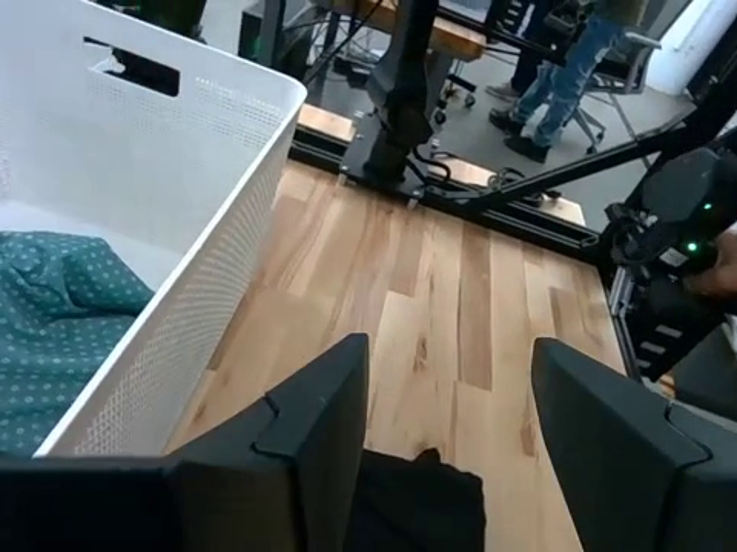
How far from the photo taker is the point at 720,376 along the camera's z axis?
2.096 metres

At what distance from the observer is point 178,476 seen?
0.120 ft

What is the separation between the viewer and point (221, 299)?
0.369 metres

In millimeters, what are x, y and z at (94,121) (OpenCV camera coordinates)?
(-244, -138, 462)

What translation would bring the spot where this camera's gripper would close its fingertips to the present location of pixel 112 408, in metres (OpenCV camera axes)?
(-0.122, 0.034, 0.100)

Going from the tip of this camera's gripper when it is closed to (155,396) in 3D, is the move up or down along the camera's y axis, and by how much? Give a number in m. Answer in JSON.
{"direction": "down", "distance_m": 0.046}

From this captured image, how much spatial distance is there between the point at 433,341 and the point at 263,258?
0.214 metres

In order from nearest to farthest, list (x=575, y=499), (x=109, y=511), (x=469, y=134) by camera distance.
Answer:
(x=109, y=511), (x=575, y=499), (x=469, y=134)

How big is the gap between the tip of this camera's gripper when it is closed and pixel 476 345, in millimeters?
473

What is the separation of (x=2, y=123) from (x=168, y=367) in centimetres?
34.8

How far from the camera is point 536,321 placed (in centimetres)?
62.9

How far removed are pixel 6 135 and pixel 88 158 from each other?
7.3cm

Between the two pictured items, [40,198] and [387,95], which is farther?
[387,95]

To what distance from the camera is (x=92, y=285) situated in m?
0.346

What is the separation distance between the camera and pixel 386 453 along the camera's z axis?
40.3 cm

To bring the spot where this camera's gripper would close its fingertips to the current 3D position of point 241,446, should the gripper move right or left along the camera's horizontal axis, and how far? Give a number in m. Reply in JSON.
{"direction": "left", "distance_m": 0.034}

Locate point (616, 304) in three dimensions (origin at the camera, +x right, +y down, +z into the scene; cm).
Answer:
(35.9, 4.1, 69.2)

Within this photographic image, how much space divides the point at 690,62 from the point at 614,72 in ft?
3.916

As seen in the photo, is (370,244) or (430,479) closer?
(430,479)

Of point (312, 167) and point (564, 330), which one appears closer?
point (564, 330)

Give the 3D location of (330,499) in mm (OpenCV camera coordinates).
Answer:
(-6, 34, 76)

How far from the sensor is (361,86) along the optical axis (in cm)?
297.2

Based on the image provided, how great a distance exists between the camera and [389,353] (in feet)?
1.715

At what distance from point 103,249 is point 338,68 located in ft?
9.478

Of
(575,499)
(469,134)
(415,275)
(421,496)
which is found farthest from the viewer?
(469,134)

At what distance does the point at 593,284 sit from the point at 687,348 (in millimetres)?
252

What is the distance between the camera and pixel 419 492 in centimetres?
37.6
